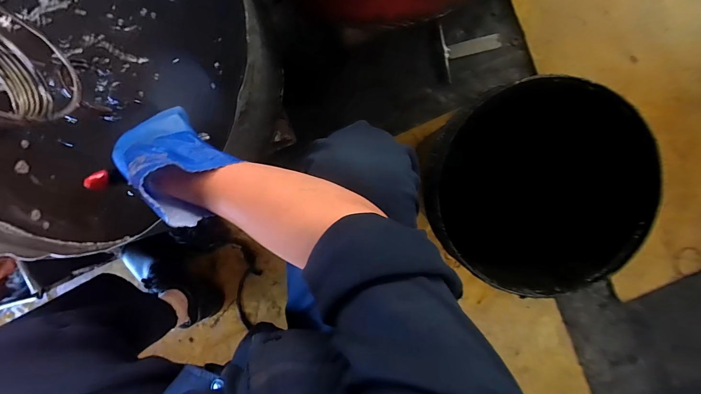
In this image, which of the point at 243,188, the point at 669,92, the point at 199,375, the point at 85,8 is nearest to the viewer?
the point at 243,188

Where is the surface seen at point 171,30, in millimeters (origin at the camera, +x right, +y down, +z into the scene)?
(-268, -249, 487)

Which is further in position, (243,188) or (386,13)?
(386,13)

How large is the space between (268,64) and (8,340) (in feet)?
1.62

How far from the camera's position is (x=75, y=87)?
1.467 feet

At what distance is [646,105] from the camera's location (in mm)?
822

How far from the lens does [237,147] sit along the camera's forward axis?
44.2 cm

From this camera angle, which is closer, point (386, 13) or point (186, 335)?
point (386, 13)

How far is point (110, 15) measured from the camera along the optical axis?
482 mm

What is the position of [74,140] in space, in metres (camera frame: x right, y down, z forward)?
(-0.421, -0.086, 0.497)

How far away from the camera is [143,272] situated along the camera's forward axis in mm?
738

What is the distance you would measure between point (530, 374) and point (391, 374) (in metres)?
0.86

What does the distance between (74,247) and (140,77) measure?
0.932 ft

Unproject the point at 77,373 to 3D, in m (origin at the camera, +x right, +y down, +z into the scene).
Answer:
(-0.351, 0.227, 0.418)

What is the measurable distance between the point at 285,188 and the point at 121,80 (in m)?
0.39

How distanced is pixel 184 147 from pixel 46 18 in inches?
14.22

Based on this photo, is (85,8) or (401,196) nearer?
(401,196)

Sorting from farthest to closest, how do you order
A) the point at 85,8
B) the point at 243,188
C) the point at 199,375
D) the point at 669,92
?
1. the point at 669,92
2. the point at 85,8
3. the point at 199,375
4. the point at 243,188

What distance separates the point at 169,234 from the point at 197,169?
0.54m

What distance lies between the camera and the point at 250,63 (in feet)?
1.36

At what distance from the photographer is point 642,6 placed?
2.492 feet

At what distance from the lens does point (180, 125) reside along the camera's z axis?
0.39m

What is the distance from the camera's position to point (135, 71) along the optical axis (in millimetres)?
488
